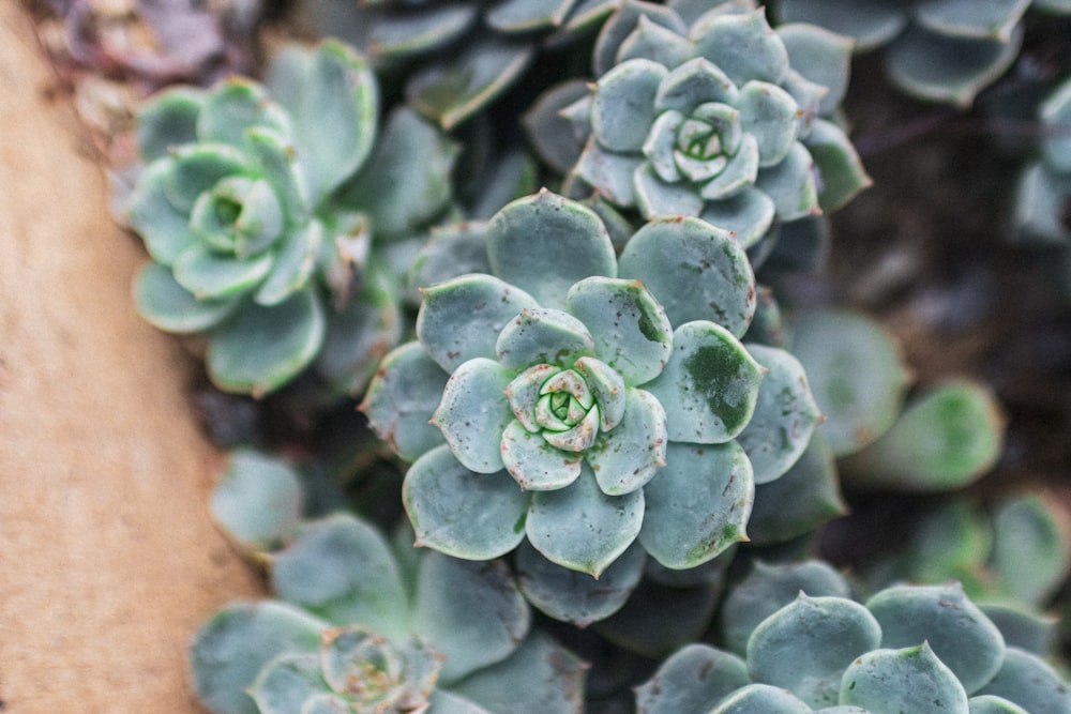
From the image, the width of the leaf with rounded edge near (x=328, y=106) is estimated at 2.2cm.
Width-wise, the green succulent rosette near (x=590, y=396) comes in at 9.1cm.
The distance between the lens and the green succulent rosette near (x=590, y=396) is 28.3cm.
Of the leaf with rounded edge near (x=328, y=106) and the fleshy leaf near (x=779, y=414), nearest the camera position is the fleshy leaf.
